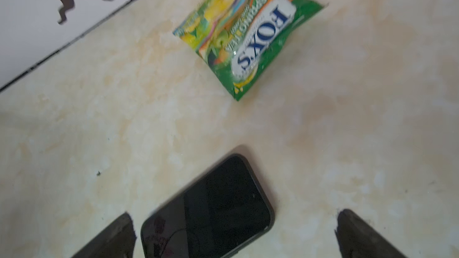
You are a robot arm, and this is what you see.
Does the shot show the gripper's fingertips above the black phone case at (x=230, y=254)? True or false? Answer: True.
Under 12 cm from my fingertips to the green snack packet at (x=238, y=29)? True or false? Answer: False.
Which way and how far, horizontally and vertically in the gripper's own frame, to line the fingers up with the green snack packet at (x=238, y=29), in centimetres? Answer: 0.7 cm right; 4.9 cm up.
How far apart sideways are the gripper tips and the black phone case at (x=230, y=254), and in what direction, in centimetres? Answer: 0.3 cm left.
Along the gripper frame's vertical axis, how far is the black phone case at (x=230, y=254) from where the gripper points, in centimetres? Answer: 11.9 cm down.
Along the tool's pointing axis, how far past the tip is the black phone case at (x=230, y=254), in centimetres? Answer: 5.3 cm.
